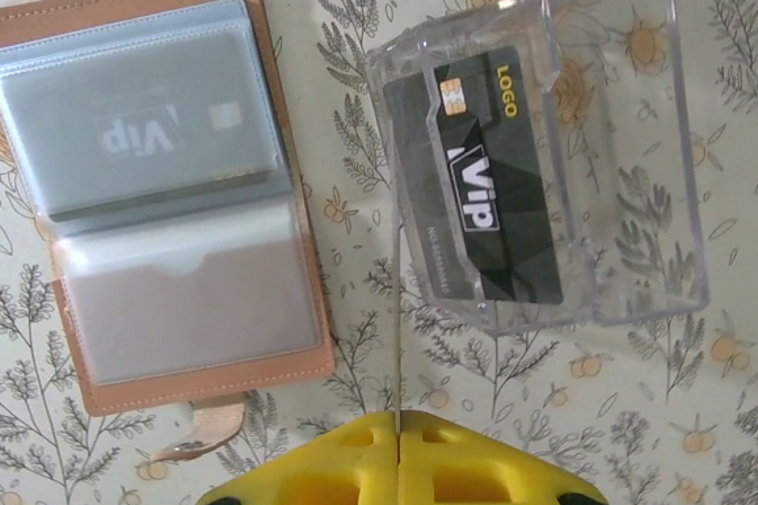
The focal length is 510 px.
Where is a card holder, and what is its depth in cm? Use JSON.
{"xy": [190, 294], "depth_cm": 20.0}
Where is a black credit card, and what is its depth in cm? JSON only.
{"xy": [489, 152], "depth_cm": 16.9}
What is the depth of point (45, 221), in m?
0.192
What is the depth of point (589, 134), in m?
0.204
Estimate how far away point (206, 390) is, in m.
0.206
